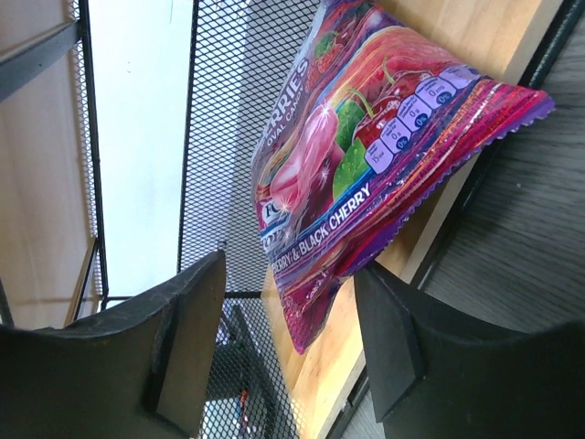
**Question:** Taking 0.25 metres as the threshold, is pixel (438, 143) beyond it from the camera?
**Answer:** no

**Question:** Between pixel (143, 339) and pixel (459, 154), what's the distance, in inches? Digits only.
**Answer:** 3.6

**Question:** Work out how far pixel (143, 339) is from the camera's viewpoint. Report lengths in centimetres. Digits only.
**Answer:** 7.0

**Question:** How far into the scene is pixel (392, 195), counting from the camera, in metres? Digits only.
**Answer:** 0.112

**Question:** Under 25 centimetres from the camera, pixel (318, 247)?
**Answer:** yes

